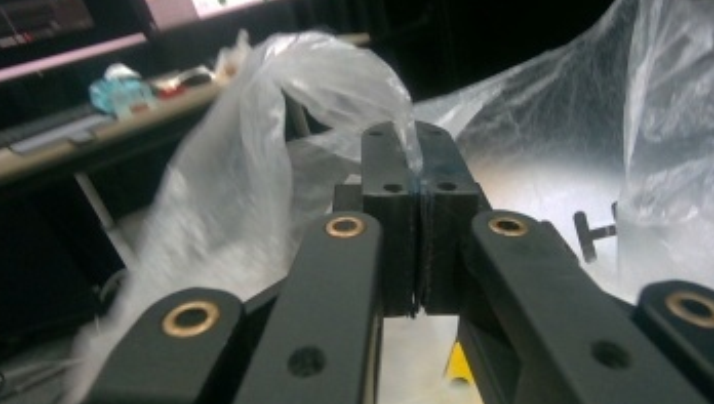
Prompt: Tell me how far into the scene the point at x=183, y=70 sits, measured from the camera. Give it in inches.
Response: 55.5 in

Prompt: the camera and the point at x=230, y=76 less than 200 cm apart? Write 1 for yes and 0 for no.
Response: 1

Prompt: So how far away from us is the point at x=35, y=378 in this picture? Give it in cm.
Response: 143.8 cm

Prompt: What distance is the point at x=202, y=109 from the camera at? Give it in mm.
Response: 1018 mm

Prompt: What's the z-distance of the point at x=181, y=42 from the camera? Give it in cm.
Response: 141.4 cm

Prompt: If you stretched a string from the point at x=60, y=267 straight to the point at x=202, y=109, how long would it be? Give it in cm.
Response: 81.9 cm

